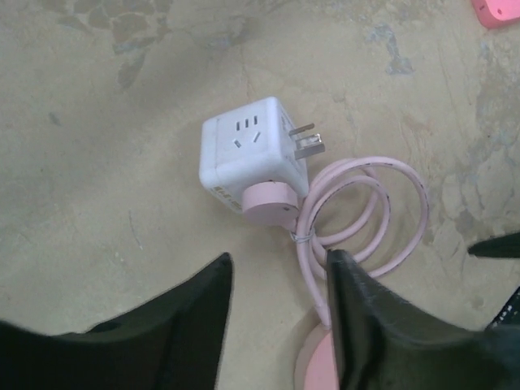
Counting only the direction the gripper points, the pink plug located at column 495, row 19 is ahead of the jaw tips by 0.310 m.
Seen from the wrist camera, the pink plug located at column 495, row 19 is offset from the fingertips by 0.216 m to the right.
